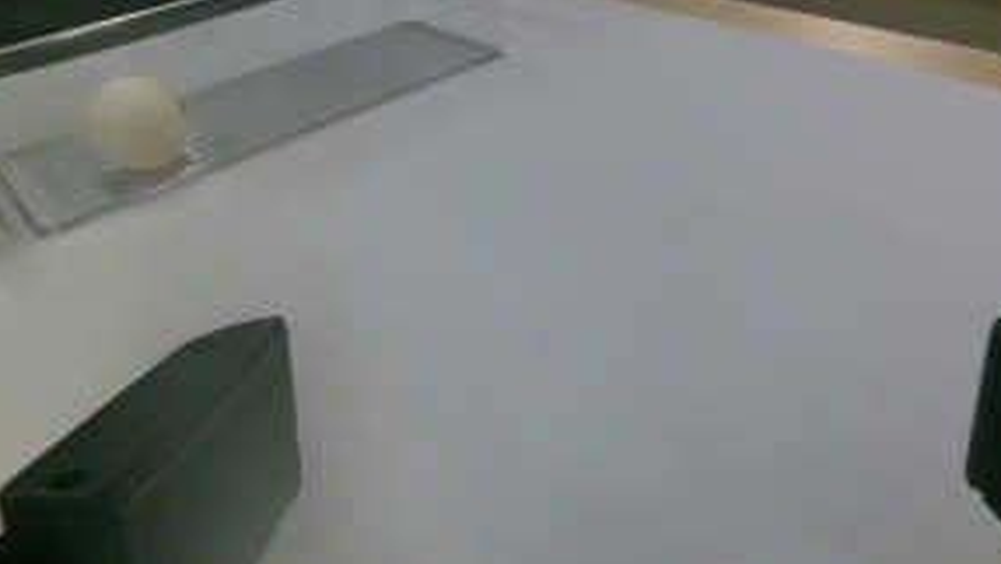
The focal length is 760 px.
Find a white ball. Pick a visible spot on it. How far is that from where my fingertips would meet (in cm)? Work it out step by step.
Where the fingertips would meet: pixel (622, 344), depth ≈ 11.2 cm
White ball: pixel (138, 120), depth ≈ 31.2 cm
Ahead = object depth - fingertip depth = 31.2 - 11.2 = 20.0 cm
Right of the fingertips ≈ -18.4 cm
Down from the fingertips ≈ -8.0 cm
Total distance = √(ahead² + right² + down²) = √(20.0² + (-18.4)² + (-8.0)²) = 28.3 cm
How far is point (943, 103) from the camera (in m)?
0.346
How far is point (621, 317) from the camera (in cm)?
24.5
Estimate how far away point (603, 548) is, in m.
0.179
